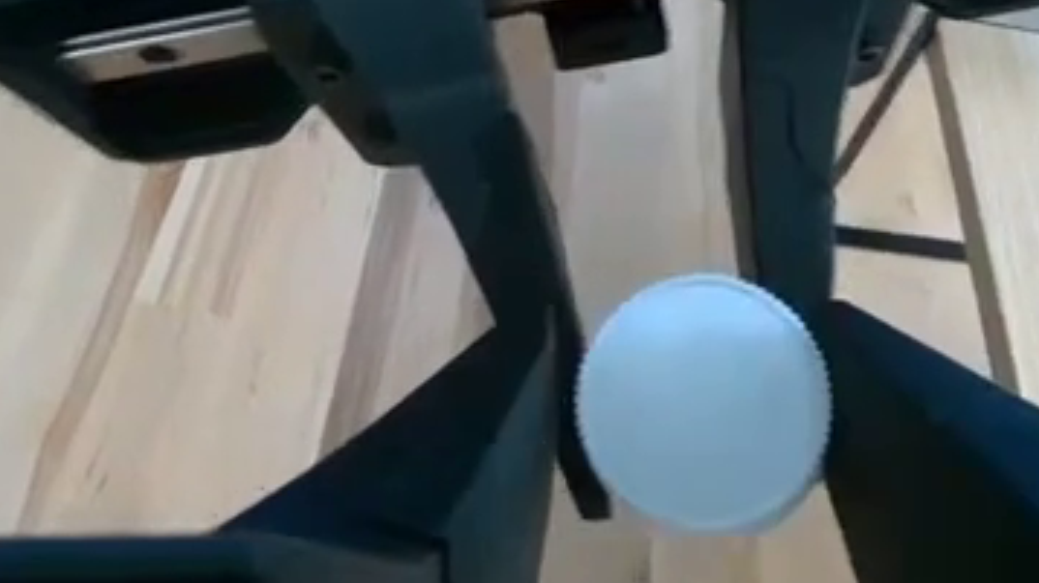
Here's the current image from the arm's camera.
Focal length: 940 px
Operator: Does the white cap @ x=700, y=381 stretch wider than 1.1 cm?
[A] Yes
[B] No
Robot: A
